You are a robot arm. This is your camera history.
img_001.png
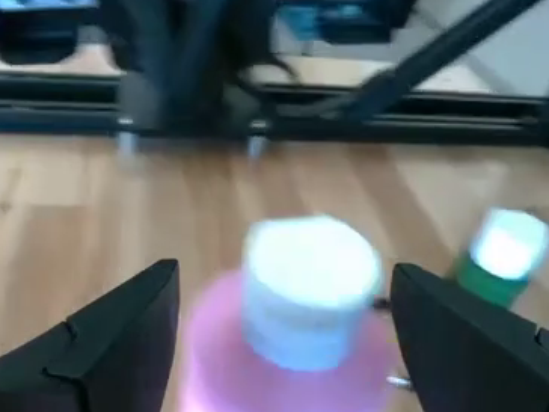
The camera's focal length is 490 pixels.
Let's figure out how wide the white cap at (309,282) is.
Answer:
Roughly 1.1in
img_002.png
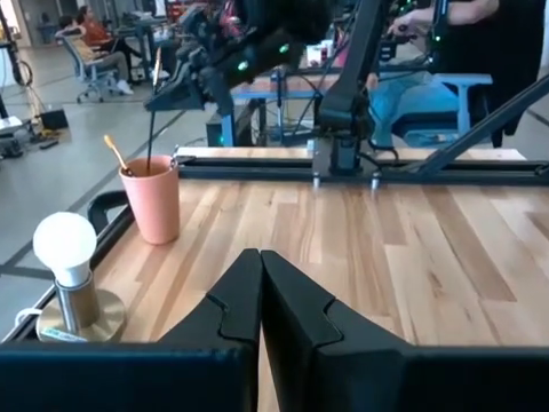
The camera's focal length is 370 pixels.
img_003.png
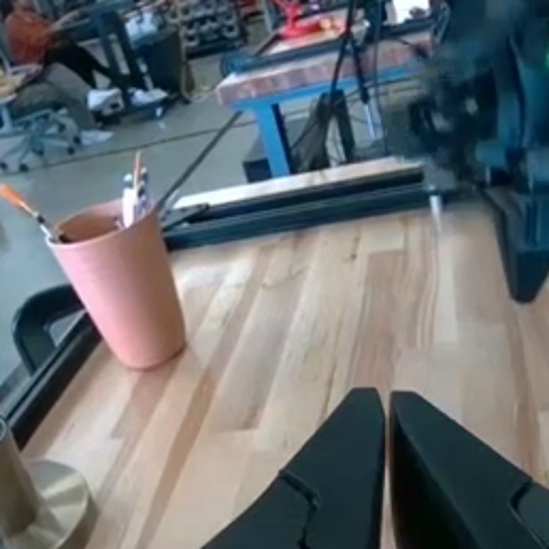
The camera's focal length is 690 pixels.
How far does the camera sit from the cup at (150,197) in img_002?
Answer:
Roughly 20.9in
